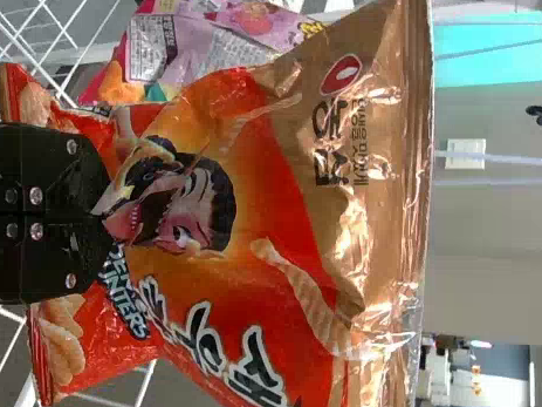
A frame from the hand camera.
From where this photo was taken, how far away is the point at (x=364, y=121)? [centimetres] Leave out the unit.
13.2
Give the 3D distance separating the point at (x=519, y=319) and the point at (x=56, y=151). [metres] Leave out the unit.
1.781
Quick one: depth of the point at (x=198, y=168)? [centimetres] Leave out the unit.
15.6
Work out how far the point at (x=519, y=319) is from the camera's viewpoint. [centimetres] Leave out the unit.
159.7
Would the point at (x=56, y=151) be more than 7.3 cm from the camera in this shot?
yes
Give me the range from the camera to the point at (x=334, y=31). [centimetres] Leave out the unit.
14.7
